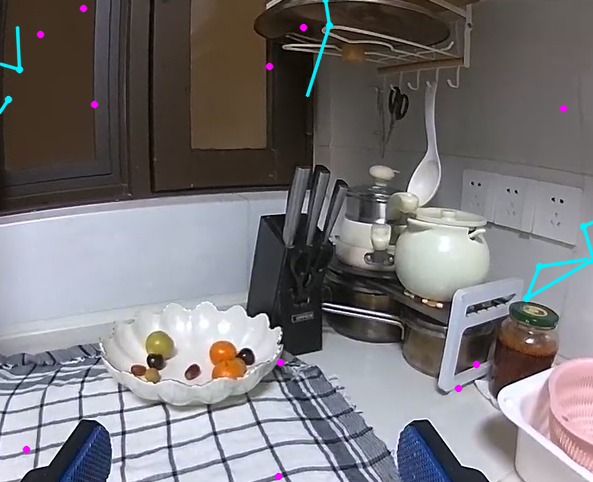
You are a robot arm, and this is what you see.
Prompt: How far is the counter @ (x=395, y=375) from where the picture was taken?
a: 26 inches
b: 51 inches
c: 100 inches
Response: a

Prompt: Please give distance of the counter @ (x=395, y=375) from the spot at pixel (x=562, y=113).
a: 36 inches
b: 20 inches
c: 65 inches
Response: b

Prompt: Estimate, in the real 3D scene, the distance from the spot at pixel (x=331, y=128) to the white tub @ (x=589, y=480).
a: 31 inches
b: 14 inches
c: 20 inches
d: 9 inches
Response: a

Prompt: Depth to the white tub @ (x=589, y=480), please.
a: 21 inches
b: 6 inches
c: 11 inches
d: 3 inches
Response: c

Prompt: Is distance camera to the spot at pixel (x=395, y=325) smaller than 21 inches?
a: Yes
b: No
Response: b

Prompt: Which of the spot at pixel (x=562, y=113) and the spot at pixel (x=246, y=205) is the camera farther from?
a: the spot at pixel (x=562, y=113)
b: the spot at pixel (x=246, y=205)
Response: b

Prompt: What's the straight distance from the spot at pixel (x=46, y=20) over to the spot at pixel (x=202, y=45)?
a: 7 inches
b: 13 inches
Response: b

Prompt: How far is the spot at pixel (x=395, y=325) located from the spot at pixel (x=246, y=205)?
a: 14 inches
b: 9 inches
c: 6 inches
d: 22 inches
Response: a

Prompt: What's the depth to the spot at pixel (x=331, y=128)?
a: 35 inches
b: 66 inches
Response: a

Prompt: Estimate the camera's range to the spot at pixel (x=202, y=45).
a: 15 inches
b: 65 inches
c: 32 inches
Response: c

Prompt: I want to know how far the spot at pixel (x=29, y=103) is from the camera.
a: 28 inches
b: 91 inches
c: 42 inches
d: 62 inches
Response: a

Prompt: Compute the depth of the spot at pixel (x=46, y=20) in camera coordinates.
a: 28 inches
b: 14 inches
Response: a

